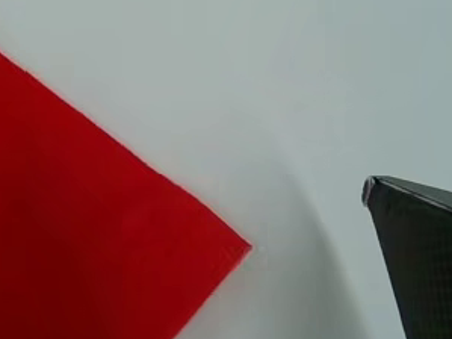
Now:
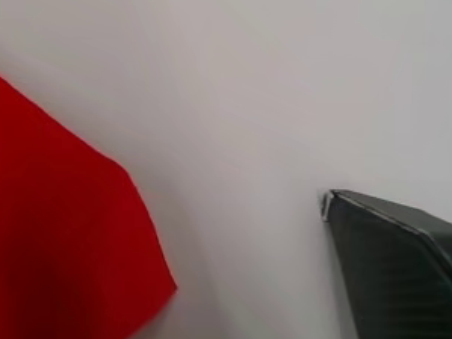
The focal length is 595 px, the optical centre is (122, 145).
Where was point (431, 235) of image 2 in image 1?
on the gripper
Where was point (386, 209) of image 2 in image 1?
on the gripper
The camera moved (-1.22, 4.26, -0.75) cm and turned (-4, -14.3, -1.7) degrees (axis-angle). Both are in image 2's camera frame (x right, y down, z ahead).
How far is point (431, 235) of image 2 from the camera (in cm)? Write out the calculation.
Same point in image 1: it moves with the camera, so can't triangulate
Depth by eye ~ 7.3 cm
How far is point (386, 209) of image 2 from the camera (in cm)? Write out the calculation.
Same point in image 1: it moves with the camera, so can't triangulate
Depth by eye ~ 8.7 cm
